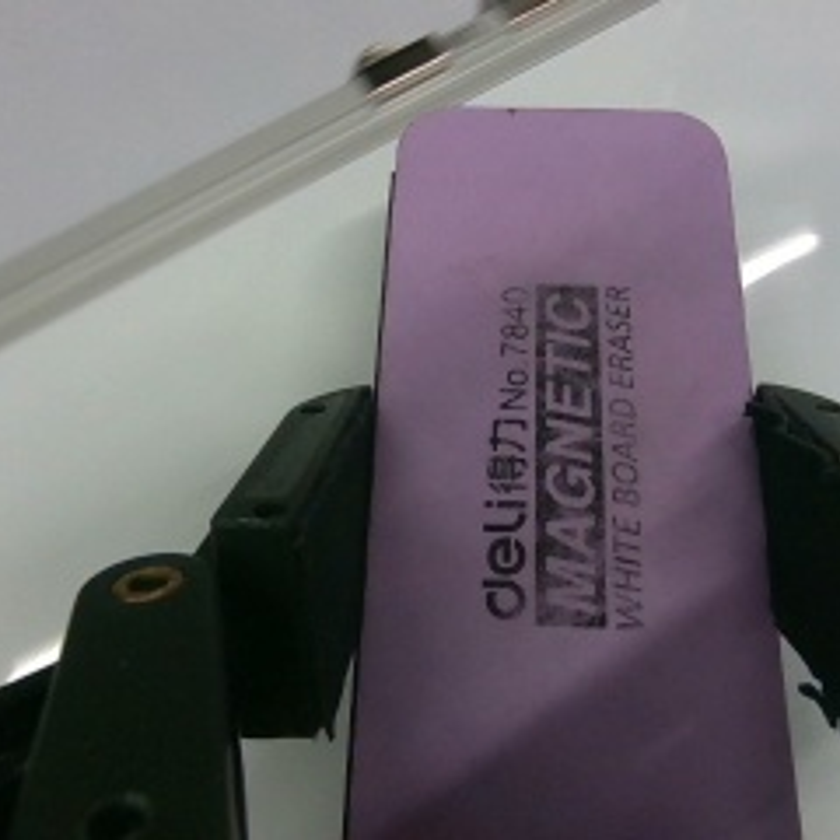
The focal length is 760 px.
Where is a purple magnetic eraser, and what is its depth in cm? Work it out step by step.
Location: (568, 680)
Opposite edges: (376, 474), (757, 474)
Size in the image = 757 - 376 = 381 px
Actual size ≈ 4.4 cm
Depth = focal length * actual size / size in the image = 760 * 4.4 / 381 = 8.8 cm
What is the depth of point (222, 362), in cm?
14.2
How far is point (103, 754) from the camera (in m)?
0.048
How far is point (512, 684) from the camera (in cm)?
8.0
